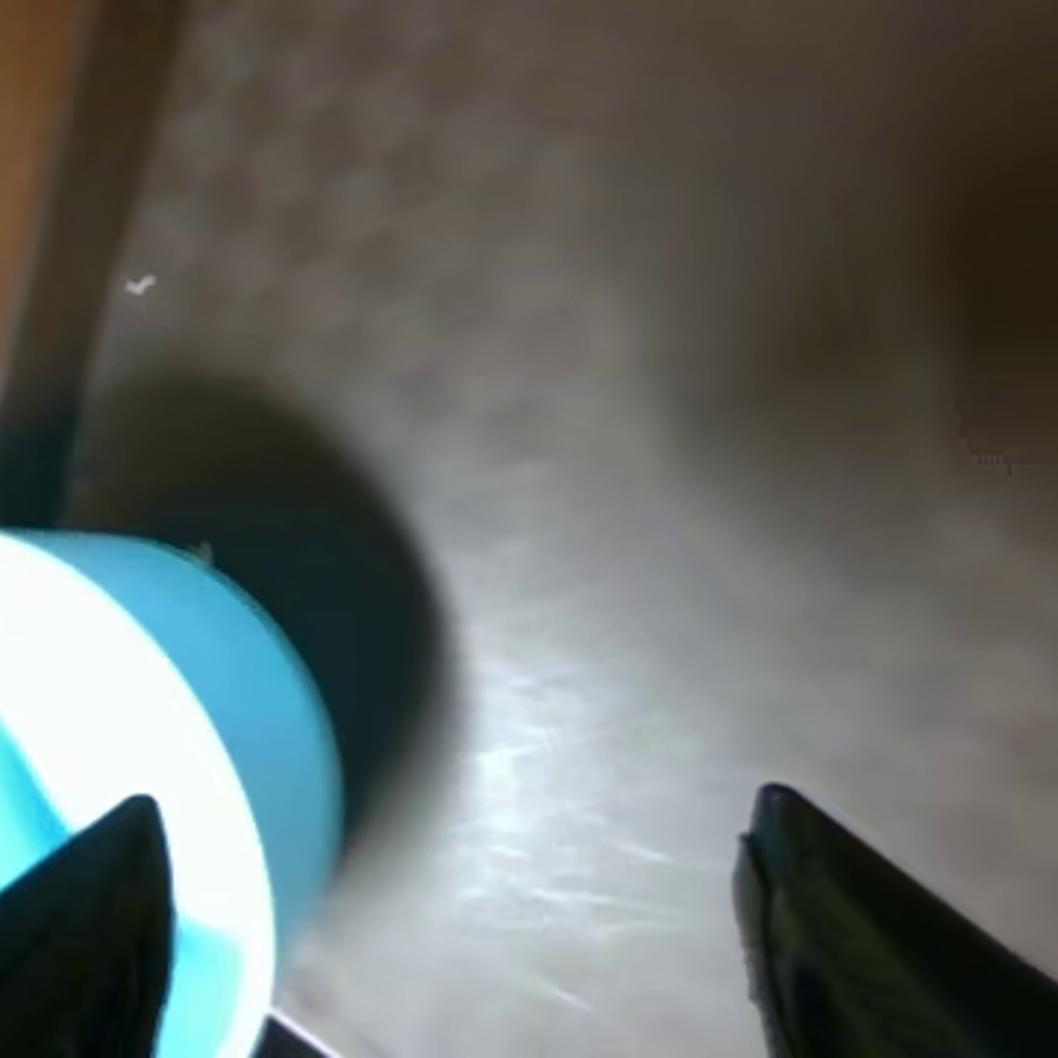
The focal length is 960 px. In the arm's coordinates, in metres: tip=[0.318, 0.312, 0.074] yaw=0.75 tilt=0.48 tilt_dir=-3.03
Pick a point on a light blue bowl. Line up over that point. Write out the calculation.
Light blue bowl: at (33, 674)
Going straight down, the gripper lands at: (618, 662)
Error right in the picture ≈ -0.130 m
Error up in the picture ≈ -0.017 m
Picture right, in the arm's axes = (cos(yaw), sin(yaw)) = (cos(0.75), sin(0.75)) = (0.732, 0.682)
Picture up, in the arm's axes = (-sin(yaw), cos(yaw)) = (-0.682, 0.732)
Move = error right × picture right + error up × picture up = -0.130 × (0.732, 0.682) + (-0.017) × (-0.682, 0.732) = (-0.084, -0.101) m
Target = tip + move = (0.318, 0.312) + (-0.084, -0.101) = (0.234, 0.211) m
Distance to move = √((-0.084)² + (-0.101)²) = 0.131 m
Lined up to begin with (within 0.02 m)? 0.131 ≥ 0.02, so no
